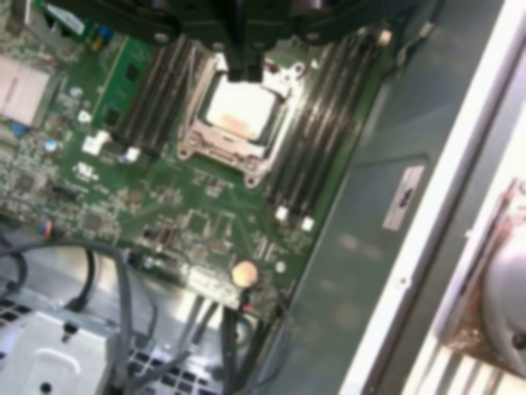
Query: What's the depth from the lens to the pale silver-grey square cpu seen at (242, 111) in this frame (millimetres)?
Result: About 241 mm from the camera.
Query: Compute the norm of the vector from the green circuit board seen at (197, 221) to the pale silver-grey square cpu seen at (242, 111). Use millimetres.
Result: Best guess: 90 mm.
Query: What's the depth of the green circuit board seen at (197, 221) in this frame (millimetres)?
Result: I'd estimate 251 mm.
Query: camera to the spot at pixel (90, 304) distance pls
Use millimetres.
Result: 263 mm, roughly.
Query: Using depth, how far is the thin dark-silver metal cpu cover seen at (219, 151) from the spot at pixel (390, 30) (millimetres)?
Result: Approximately 162 mm.
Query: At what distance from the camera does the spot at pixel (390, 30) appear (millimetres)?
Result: That's 251 mm.
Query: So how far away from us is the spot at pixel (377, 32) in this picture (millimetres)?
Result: The depth is 234 mm.
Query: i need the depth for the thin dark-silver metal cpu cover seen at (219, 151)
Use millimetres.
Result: About 244 mm.
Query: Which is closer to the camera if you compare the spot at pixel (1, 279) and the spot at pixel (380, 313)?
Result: The spot at pixel (380, 313) is closest.
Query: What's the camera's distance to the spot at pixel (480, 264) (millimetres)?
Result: The depth is 277 mm.
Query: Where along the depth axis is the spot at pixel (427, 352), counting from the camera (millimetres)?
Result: It's roughly 284 mm from the lens.
